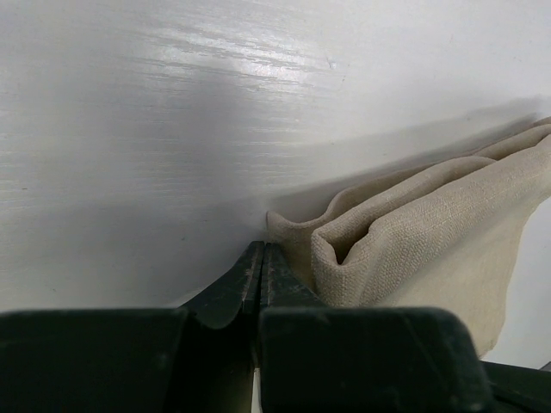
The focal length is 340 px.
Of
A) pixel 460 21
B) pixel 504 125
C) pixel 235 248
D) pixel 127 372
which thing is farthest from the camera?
pixel 504 125

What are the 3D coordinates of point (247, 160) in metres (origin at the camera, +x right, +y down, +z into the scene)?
(-0.012, -0.020, 0.133)

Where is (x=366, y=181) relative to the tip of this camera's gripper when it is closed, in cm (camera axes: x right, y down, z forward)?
(5.0, -3.1, 2.0)

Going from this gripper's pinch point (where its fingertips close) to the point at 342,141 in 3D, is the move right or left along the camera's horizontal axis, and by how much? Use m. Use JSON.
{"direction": "right", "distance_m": 0.035}

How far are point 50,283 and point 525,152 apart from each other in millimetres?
236

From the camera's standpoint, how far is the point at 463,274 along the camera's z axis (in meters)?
0.233

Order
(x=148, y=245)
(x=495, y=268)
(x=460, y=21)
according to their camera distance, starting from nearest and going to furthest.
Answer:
(x=148, y=245), (x=460, y=21), (x=495, y=268)

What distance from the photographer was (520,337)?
0.405 metres

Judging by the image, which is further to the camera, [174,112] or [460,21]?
[460,21]

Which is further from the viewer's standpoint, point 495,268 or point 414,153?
point 495,268

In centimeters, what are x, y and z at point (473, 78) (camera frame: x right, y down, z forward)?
(11.1, -7.5, 18.8)

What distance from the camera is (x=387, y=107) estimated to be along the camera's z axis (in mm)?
162

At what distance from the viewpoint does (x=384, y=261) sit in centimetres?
12.3

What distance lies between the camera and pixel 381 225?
12.5 cm

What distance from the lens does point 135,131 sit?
109 mm

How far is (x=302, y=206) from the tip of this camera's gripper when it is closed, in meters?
0.026

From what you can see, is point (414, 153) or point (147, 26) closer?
point (147, 26)

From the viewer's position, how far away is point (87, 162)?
0.345 ft

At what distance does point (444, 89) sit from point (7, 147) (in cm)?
19.2

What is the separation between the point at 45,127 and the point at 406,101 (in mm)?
153

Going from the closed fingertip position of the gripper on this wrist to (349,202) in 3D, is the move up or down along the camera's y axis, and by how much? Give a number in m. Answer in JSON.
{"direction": "up", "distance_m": 0.020}

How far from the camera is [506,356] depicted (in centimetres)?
40.3

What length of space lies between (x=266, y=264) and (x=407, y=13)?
0.420ft

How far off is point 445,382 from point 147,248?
0.374ft

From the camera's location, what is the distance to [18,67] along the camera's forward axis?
8.9cm

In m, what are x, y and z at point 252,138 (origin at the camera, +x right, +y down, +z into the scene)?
(-0.010, -0.028, 0.131)

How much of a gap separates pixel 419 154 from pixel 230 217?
115 mm
